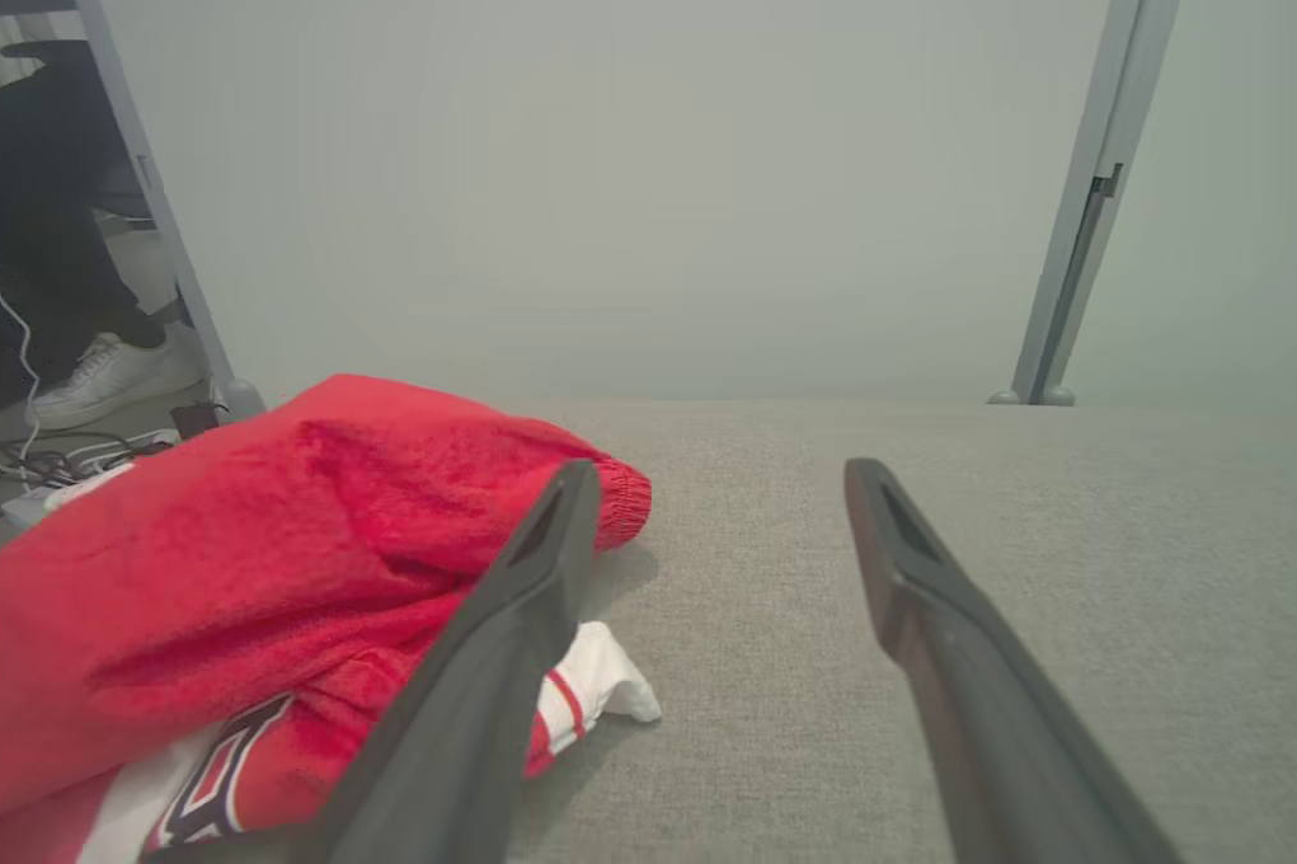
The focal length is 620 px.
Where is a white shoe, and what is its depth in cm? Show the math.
Position in the image: (126, 372)
Edge pixels: (95, 338), (120, 406)
Span in the image = √((120 - 95)² + (406 - 338)²) = 72 px
Real span ≈ 13.1 cm
Distance from the camera = focal length × real span / span in the image = 620 × 13.1 / 72 = 112.8 cm
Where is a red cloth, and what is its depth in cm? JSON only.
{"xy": [255, 573], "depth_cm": 17.2}
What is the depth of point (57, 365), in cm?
101.7
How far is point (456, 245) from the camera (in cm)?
67.6
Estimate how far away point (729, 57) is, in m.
0.593
